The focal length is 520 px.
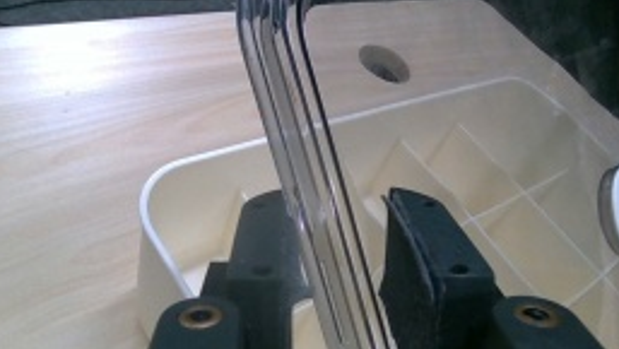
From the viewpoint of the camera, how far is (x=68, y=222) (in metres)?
0.25

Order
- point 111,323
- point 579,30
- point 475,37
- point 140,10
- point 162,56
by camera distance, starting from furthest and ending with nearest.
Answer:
point 140,10 > point 162,56 > point 579,30 > point 111,323 > point 475,37

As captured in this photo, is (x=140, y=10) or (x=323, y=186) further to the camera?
(x=140, y=10)

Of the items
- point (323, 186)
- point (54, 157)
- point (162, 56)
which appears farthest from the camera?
point (162, 56)

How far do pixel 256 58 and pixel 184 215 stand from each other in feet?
0.47

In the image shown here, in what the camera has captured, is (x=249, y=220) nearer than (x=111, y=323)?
Yes

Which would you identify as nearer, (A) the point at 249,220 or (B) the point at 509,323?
(B) the point at 509,323

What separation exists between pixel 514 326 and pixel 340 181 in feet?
0.12

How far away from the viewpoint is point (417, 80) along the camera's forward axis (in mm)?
181

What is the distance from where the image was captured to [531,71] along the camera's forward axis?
0.23m

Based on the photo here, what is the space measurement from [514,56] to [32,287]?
0.23 metres

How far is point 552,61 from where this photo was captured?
0.24m

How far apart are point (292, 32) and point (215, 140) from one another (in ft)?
0.78

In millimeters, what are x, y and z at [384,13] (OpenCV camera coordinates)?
(22, -49, 162)

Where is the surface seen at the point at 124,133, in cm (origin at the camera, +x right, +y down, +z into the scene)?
(-10.9, -2.4, 30.5)

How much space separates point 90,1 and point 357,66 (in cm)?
148.4

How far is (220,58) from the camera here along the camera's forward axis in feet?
1.26

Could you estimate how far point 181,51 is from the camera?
37.4 centimetres

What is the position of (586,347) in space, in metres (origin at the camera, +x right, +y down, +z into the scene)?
(0.034, 0.021, 0.065)

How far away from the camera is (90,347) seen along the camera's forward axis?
219 millimetres

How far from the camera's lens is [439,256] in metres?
0.08

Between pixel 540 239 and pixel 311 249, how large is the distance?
183mm

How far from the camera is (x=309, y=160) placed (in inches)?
3.73
